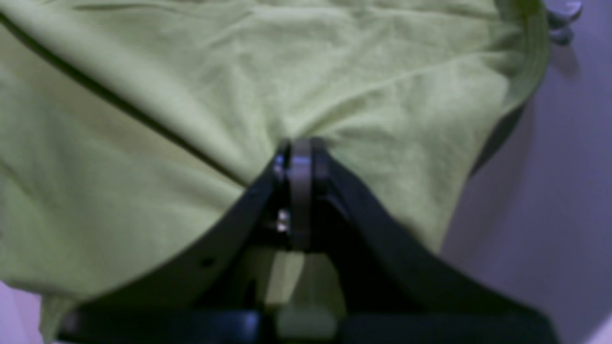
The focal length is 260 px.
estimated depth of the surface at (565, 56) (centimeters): 10.8
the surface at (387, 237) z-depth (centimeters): 6.6
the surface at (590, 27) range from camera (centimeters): 10.7
